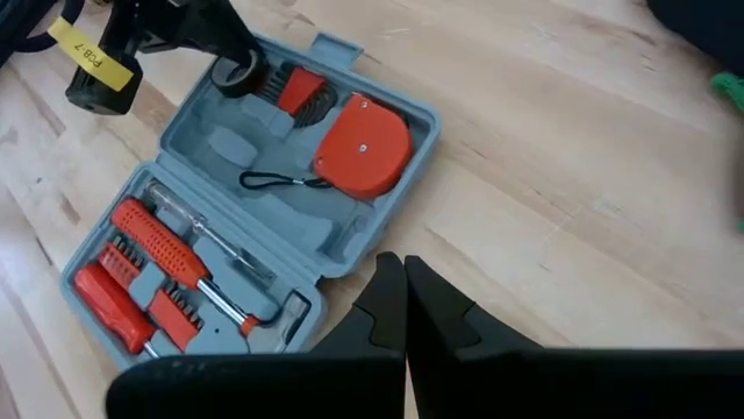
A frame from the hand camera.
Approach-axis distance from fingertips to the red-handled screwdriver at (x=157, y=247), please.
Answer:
Approximately 15.2 centimeters.
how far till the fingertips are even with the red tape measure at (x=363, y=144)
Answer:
Approximately 14.4 centimeters.
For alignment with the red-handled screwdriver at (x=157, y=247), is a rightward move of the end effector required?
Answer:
No.
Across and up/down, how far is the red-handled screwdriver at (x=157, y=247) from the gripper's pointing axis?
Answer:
16.8 centimeters left, 6.5 centimeters down.
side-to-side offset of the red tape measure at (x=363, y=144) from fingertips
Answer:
1.6 centimeters left.
